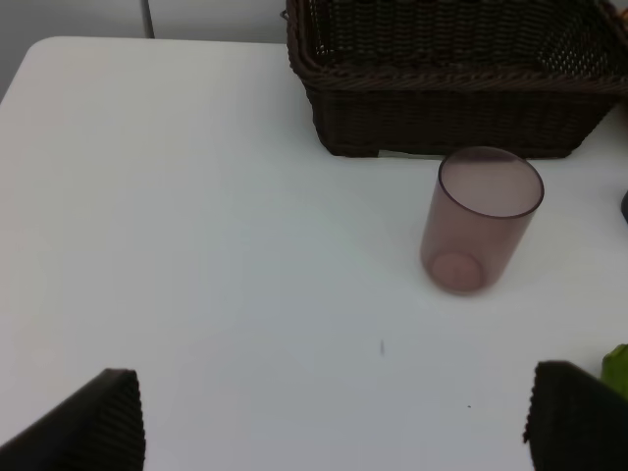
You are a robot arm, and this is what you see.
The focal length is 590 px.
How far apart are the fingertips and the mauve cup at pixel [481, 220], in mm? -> ~274 millimeters
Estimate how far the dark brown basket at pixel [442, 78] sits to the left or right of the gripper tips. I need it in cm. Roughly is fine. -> right 9 centimeters
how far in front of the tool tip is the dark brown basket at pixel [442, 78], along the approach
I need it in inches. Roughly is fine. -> ~14 inches
